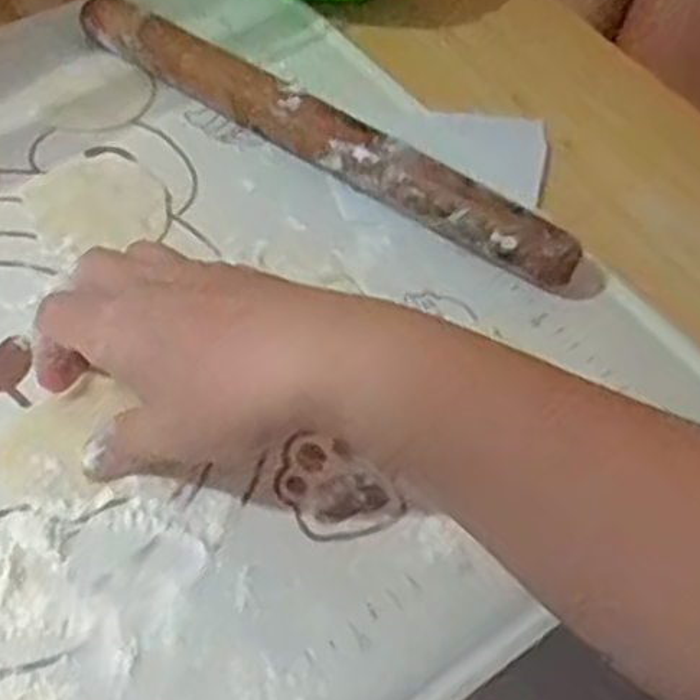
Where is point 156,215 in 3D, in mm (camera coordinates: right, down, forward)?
(-89, -62, 467)

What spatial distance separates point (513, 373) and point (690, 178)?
0.24 metres

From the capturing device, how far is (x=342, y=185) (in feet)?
1.58

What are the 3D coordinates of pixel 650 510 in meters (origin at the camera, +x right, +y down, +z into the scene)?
(0.090, 0.048, 0.335)

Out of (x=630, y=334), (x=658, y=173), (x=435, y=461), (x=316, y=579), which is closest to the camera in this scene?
(x=435, y=461)

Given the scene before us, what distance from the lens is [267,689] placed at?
0.36 m

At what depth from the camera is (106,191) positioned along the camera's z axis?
0.47 m

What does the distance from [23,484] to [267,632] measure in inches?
4.14

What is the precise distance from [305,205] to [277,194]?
0.047 feet

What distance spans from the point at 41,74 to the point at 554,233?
0.27m

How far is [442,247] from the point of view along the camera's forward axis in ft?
1.55

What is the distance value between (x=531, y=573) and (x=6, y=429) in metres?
0.20

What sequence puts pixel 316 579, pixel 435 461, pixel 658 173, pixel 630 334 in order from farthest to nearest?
pixel 658 173 > pixel 630 334 > pixel 316 579 > pixel 435 461

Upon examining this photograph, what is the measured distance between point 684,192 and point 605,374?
0.12m

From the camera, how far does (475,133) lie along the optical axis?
527 mm

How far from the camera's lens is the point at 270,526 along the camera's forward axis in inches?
15.52

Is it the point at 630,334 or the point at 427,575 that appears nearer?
the point at 427,575

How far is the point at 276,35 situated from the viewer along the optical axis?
55.9 centimetres

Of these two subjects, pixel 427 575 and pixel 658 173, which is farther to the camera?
pixel 658 173

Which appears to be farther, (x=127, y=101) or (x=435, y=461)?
(x=127, y=101)

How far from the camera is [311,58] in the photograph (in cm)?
55.6

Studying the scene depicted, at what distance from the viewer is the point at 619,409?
1.135 ft

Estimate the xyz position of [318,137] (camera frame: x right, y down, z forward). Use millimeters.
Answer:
(-15, -100, 481)
